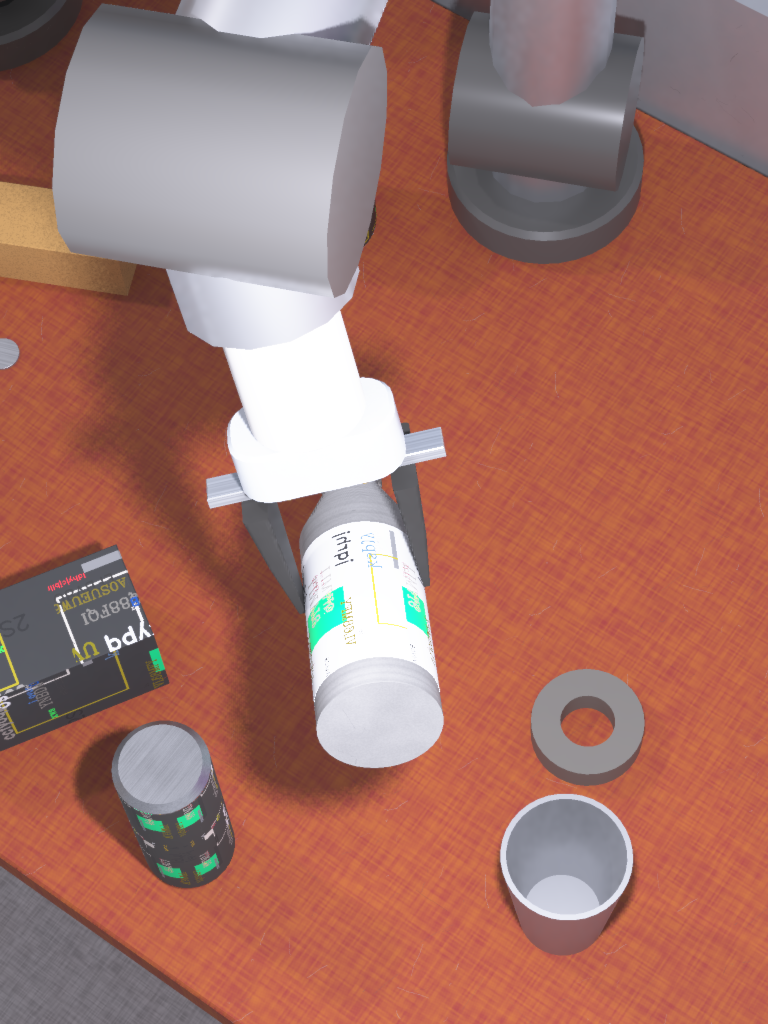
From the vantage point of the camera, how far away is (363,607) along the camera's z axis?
3.329 feet

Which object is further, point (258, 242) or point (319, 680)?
point (319, 680)

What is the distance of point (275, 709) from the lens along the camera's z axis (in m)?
1.37

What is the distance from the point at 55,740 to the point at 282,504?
20.4 centimetres

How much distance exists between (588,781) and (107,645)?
29.0cm

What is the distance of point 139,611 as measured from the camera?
1323 mm

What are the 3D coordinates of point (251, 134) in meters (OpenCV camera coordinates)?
(-0.049, -0.139, 0.842)

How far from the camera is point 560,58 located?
137.2cm

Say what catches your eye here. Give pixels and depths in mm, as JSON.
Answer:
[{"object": "bottle", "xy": [368, 631], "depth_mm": 1004}, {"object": "cup", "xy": [565, 870], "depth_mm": 1306}]

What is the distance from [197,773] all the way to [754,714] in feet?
1.15

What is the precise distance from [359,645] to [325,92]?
0.865ft

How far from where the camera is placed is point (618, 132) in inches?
55.19

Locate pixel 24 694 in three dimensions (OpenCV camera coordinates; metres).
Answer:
(-0.206, 0.105, 1.314)

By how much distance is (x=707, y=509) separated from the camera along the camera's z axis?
141.9cm

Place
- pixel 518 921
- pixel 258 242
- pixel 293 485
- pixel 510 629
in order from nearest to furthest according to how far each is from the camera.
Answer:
pixel 258 242 < pixel 293 485 < pixel 518 921 < pixel 510 629

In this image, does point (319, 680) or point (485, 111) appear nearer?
point (319, 680)

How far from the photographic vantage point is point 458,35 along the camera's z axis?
1.60m

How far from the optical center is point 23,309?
1.51 metres
